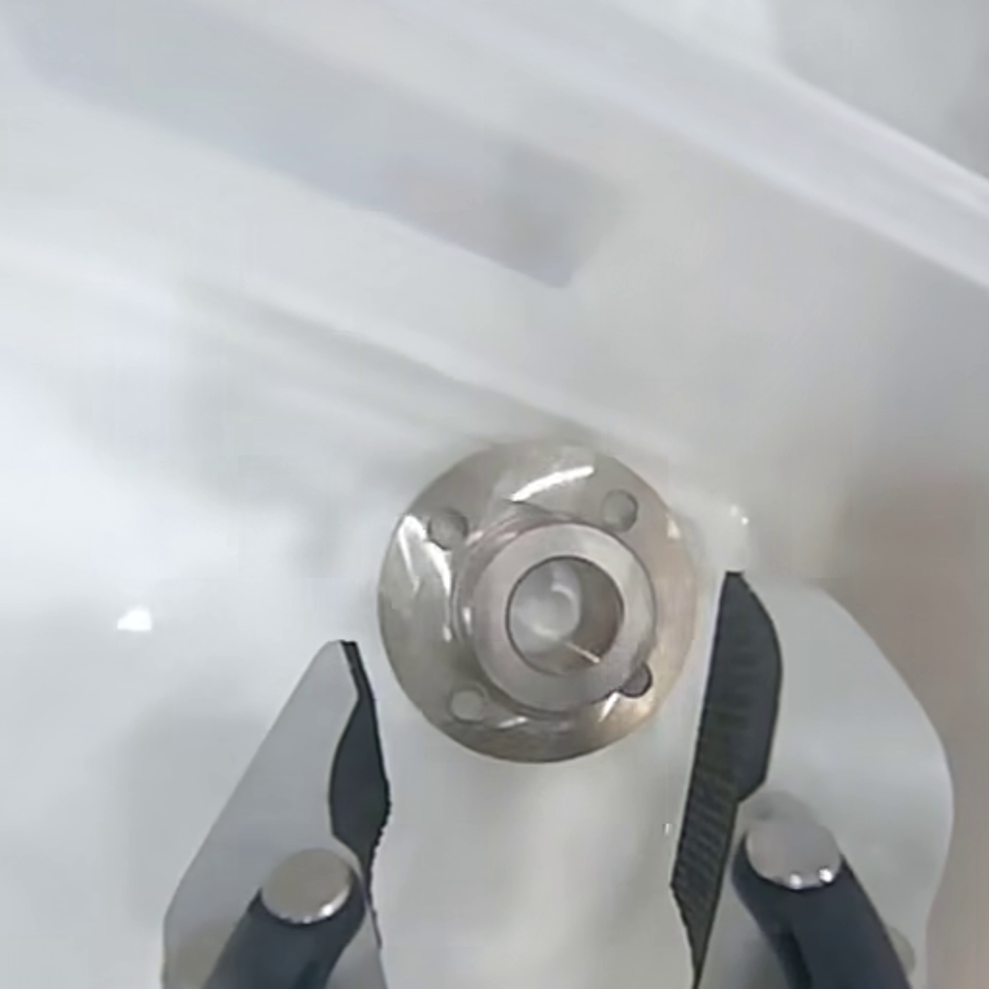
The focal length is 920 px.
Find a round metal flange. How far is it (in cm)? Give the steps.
Pixel: (534, 590)
Endpoints: (536, 444), (536, 761)
Apparent size = 761 - 444 = 317 px
Real size: about 5.5 cm
Distance = focal length * real size / apparent size = 920 * 5.5 / 317 = 16.0 cm
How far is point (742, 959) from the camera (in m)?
0.08
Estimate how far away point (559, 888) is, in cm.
18.5
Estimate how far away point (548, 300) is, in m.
0.17
